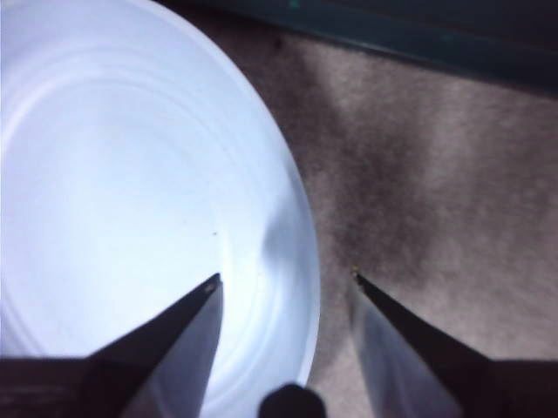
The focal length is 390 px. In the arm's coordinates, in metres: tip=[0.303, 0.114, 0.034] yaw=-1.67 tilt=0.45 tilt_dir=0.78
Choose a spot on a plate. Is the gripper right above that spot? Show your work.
Plate: pixel (152, 178)
Going straight down, the gripper lands at: (294, 296)
Gap right in the picture ≈ -0.063 m
Gap up in the picture ≈ 0.037 m
Picture right, in the arm's axes = (cos(yaw), sin(yaw)) = (cos(-1.67), sin(-1.67)) = (-0.099, -0.995)
Picture up, in the arm's axes = (-sin(yaw), cos(yaw)) = (0.995, -0.099)
Move = gap right * picture right + gap up * picture up = -0.063 * (-0.099, -0.995) + 0.037 * (0.995, -0.099) = (0.043, 0.059) m
Target = tip + move = (0.303, 0.114) + (0.043, 0.059) = (0.346, 0.173) m
Length of the move = sqrt(0.043^2 + 0.059^2) = 0.073 m
Lined up (within 0.02 m)? 0.073 >= 0.02, so no
